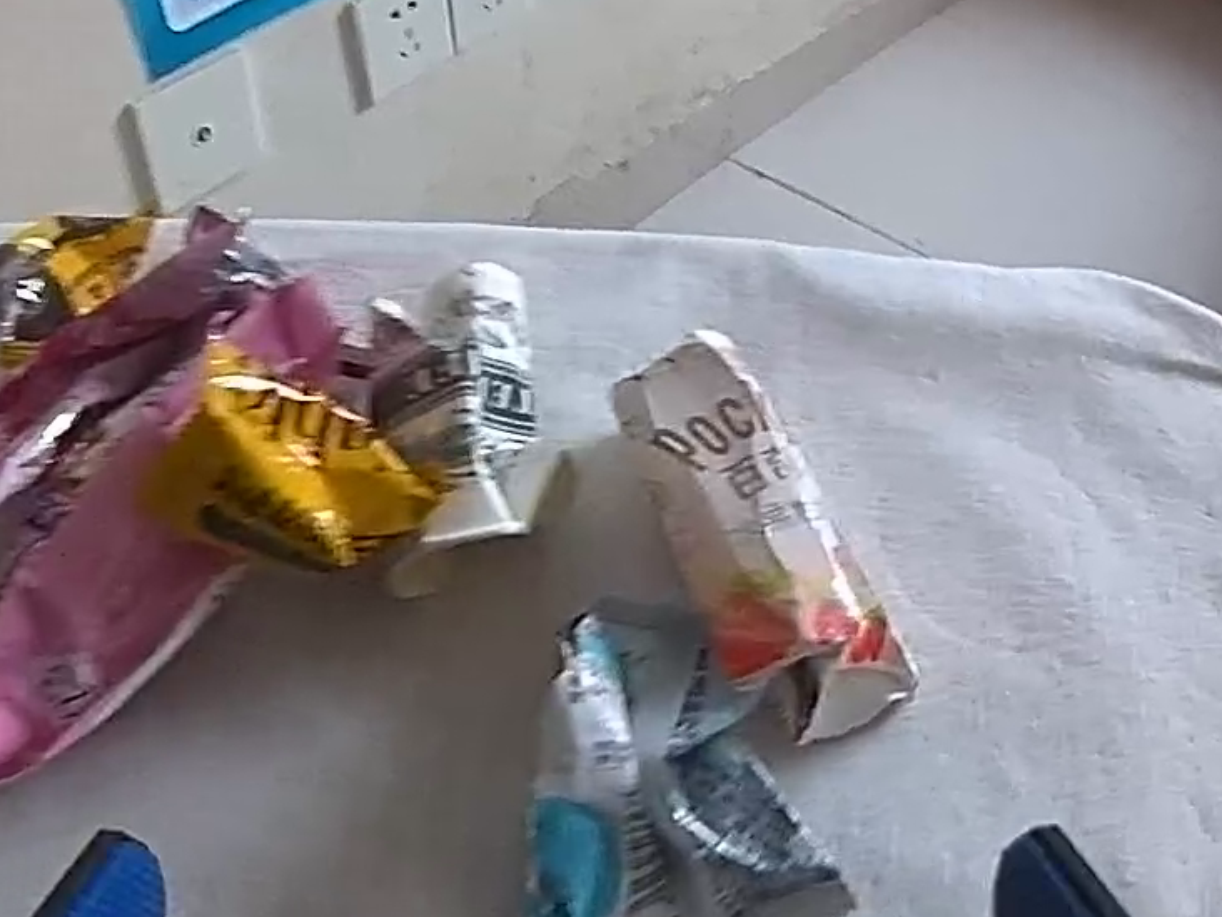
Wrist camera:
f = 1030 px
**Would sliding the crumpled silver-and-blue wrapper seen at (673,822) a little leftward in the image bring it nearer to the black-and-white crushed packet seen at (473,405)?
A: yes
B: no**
A

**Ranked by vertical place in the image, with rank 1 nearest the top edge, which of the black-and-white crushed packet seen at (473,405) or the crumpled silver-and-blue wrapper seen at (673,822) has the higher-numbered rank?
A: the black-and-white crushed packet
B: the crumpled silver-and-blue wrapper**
B

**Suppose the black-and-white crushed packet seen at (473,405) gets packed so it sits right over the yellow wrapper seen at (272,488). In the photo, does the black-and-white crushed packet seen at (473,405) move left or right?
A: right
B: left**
B

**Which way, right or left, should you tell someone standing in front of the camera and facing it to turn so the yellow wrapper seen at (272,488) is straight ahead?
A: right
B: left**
A

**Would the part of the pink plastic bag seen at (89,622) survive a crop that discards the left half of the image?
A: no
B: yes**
A

